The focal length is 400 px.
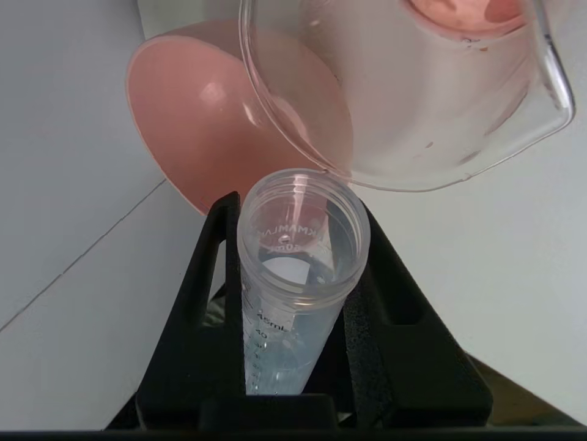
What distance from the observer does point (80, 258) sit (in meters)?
0.378

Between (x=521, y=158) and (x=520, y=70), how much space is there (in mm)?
50

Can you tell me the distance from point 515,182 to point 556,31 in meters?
0.083

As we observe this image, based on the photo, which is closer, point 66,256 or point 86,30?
point 86,30

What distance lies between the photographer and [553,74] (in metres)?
0.183

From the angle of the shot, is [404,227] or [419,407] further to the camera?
[404,227]

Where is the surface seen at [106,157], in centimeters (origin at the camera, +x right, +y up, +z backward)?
(-16.8, 5.6, -33.8)

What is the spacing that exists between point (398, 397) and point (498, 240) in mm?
230

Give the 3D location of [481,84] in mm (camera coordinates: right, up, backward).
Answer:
(92, 67, -202)

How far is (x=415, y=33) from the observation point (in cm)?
19.9

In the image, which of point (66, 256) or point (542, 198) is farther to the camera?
point (66, 256)

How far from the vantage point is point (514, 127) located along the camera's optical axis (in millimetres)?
209

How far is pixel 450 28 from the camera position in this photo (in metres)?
0.189

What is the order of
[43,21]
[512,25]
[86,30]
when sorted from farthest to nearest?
[86,30]
[43,21]
[512,25]

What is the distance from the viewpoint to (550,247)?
249 millimetres

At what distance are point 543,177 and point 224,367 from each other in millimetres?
212

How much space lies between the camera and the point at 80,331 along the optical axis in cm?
44.2

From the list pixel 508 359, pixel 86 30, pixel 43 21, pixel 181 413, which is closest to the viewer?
pixel 181 413

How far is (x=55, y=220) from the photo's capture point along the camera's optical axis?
1.056 feet

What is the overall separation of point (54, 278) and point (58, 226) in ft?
0.209

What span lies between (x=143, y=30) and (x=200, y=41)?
0.168 meters

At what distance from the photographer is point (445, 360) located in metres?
0.073

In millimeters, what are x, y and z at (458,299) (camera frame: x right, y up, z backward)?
(131, -63, -328)
